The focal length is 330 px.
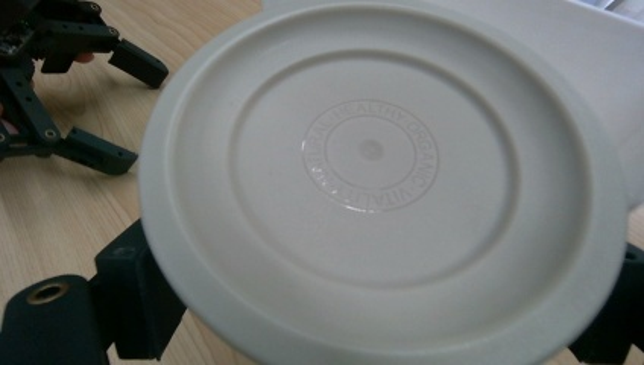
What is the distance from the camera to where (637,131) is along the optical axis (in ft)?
0.656

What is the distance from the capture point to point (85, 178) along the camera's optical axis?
8.90 inches

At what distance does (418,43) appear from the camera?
9.2cm

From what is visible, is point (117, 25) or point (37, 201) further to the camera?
point (117, 25)

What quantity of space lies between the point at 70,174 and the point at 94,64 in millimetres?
136

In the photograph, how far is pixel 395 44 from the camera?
9.2 cm

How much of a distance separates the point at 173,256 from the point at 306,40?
65 mm

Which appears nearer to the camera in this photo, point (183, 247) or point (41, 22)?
point (183, 247)

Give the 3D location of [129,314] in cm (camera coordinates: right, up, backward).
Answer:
(-3.9, -2.7, -6.7)

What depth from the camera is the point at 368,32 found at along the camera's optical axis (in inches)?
3.65

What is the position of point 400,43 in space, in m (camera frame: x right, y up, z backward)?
(0.022, 0.039, -0.092)

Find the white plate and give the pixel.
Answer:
[380, 189]

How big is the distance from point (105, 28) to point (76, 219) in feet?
0.484

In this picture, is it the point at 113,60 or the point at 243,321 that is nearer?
the point at 243,321

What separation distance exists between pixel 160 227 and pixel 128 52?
0.254m

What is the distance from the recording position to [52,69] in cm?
24.9

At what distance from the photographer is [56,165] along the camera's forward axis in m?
0.233

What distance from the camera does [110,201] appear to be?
0.709 ft
